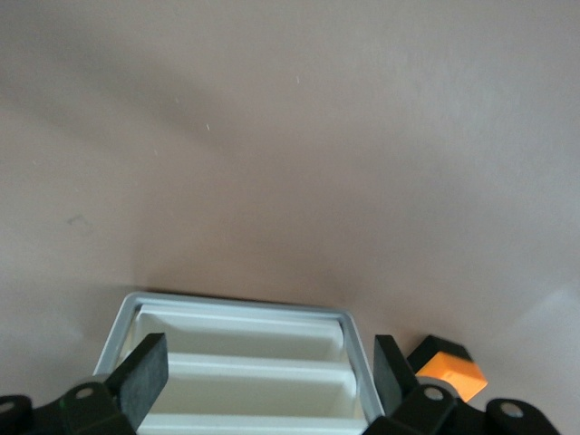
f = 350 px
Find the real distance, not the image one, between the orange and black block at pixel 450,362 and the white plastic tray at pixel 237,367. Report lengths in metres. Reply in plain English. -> The distance is about 0.294 m.
